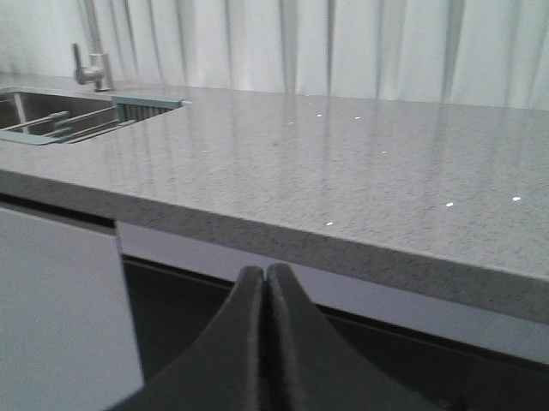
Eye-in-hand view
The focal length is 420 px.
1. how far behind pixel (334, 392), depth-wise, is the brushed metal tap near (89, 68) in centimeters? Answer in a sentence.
The brushed metal tap near (89, 68) is more remote from the camera than pixel (334, 392) by 98.2 centimetres.
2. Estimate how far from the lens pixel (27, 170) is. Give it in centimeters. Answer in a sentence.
The z-distance from the camera to pixel (27, 170) is 57.0 centimetres.
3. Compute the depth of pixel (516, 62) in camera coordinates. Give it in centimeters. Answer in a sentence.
The camera sees pixel (516, 62) at a depth of 81.4 centimetres.
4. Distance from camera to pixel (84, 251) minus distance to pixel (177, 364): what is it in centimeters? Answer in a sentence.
Pixel (84, 251) sits deeper in the scene than pixel (177, 364), by 50.2 centimetres.
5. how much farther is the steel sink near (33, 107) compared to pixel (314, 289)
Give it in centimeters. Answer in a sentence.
Subtracting the depth of pixel (314, 289) from that of the steel sink near (33, 107) gives 73.8 centimetres.
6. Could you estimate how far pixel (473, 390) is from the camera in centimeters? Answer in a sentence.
In camera coordinates, pixel (473, 390) has a depth of 40.1 centimetres.
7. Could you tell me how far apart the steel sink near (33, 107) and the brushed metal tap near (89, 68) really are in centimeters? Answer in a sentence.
distance from the steel sink near (33, 107) to the brushed metal tap near (89, 68) is roughly 25.0 centimetres
